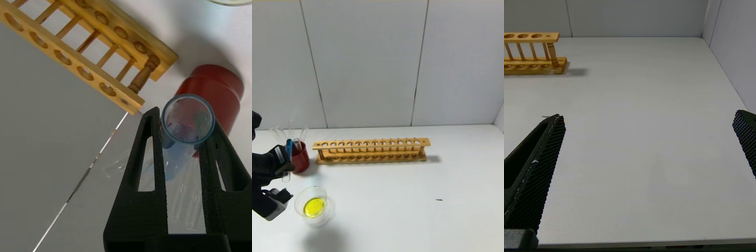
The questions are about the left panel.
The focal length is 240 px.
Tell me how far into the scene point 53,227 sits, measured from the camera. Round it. Somewhere near 42 cm.
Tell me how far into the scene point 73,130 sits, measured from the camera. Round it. Somewhere near 46 cm.
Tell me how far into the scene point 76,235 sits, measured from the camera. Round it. Somewhere near 43 cm.
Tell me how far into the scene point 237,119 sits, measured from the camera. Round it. Somewhere near 33 cm.
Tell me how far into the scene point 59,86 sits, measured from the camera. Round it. Somewhere near 47 cm.
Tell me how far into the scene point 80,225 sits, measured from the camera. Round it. Somewhere near 43 cm.
